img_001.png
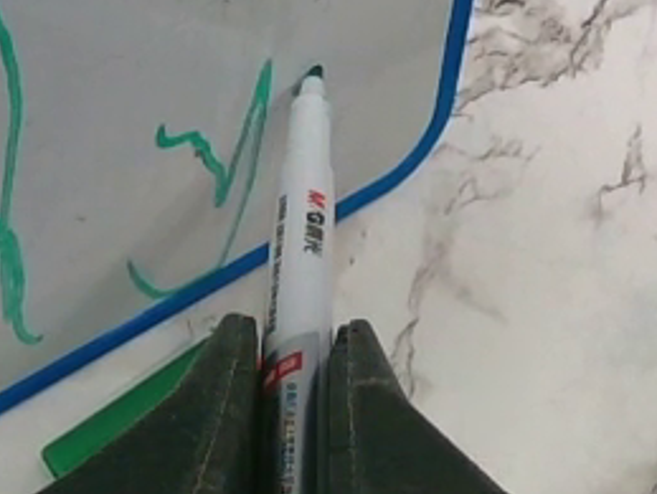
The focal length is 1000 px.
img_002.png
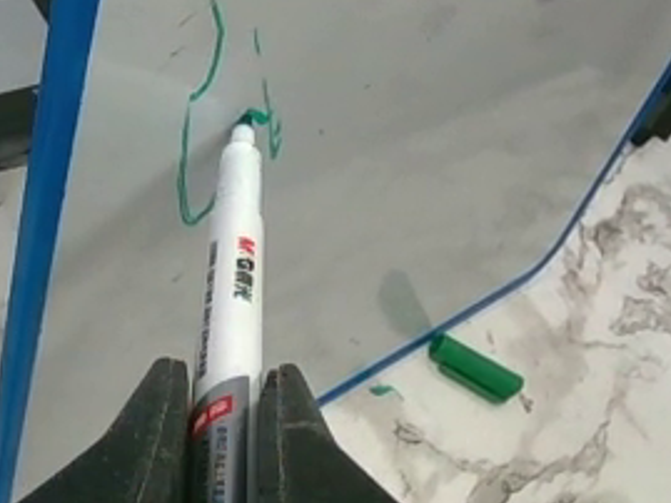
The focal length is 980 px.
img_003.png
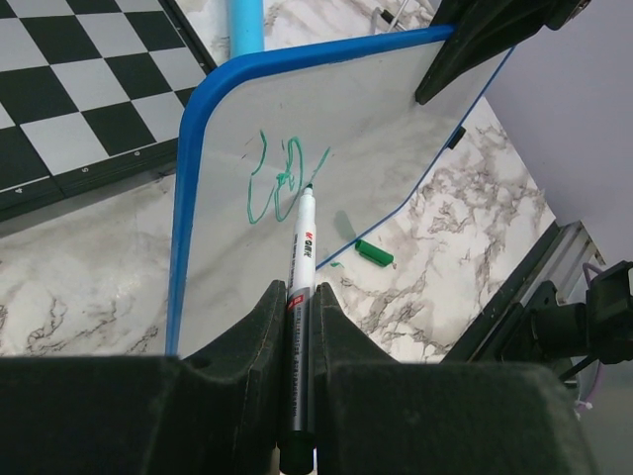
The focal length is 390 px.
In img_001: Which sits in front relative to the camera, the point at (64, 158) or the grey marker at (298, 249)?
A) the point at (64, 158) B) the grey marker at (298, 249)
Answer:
B)
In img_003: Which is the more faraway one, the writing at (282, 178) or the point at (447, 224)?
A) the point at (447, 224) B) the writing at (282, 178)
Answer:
A)
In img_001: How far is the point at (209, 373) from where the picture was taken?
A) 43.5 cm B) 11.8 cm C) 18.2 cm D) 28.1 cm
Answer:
B)
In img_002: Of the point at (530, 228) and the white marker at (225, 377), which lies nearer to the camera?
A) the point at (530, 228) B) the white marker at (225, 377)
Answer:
B)
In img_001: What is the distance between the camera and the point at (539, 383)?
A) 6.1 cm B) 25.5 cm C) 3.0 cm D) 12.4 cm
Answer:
B)
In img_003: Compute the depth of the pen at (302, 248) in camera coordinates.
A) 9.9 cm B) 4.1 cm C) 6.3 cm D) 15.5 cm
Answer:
D)
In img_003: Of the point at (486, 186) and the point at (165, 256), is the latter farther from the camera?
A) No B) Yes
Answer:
A)
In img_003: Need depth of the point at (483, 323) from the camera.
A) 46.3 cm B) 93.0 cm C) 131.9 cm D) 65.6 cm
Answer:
A)
